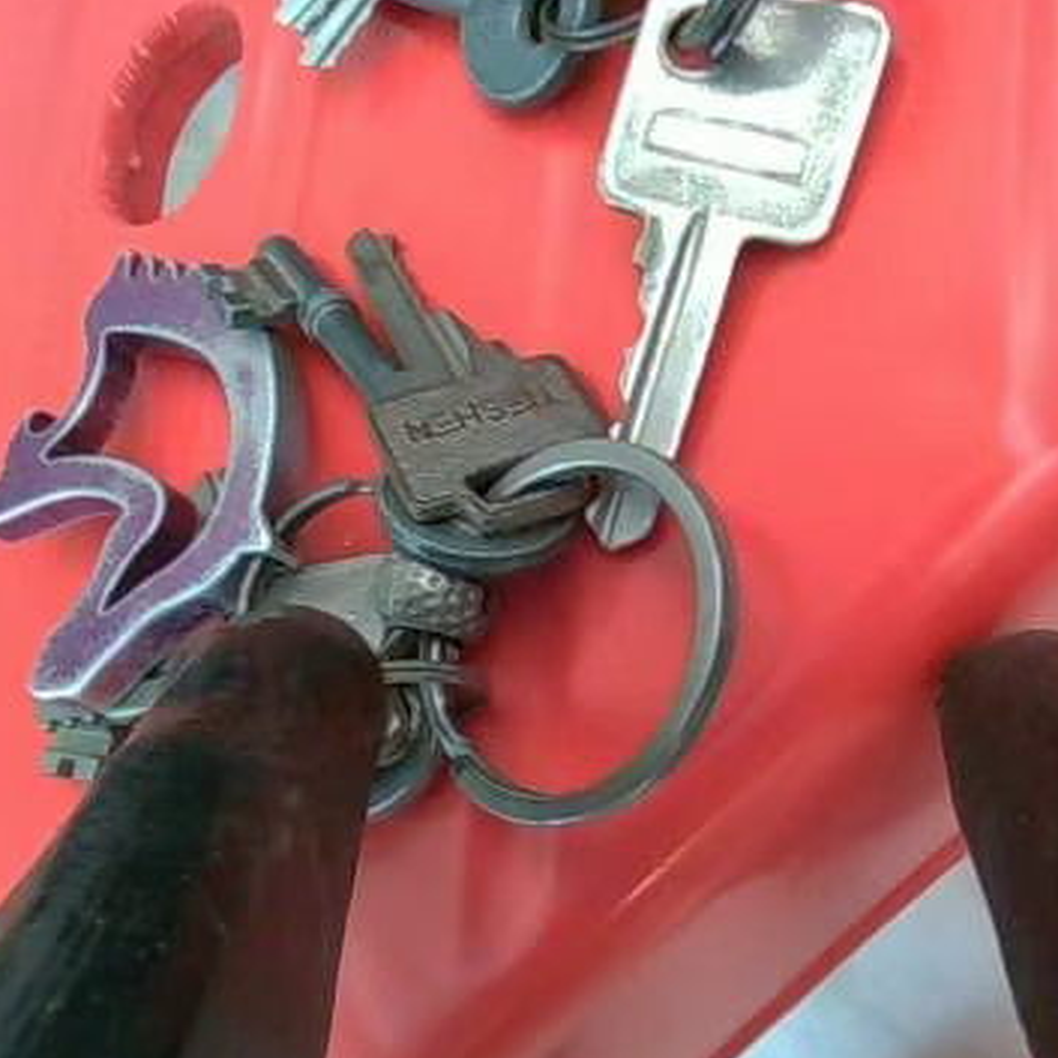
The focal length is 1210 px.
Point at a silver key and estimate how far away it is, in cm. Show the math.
Pixel: (729, 154)
Edges: (599, 178), (808, 244)
Size in pixels = √((808 - 599)² + (244 - 178)²) = 219 px
True size ≈ 2.1 cm
Depth = focal length × true size / size in pixels = 1210 × 2.1 / 219 = 11.6 cm
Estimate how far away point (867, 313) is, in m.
0.104
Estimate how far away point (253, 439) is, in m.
0.129
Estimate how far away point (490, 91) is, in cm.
12.6
